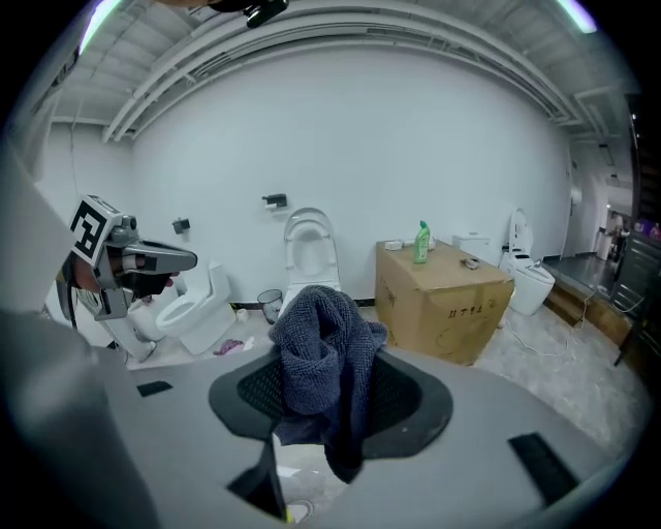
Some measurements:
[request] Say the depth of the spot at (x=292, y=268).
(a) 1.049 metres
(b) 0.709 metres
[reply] (a)
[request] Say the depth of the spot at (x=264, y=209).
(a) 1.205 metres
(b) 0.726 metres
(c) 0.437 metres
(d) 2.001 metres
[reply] (a)
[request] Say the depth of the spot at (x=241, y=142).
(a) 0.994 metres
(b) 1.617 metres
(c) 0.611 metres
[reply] (a)
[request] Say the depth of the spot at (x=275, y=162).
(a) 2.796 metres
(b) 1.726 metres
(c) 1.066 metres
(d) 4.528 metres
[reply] (c)
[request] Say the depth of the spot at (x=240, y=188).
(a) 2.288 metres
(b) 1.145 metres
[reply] (b)
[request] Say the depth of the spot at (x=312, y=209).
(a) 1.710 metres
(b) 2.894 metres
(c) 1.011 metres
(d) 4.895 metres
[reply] (c)
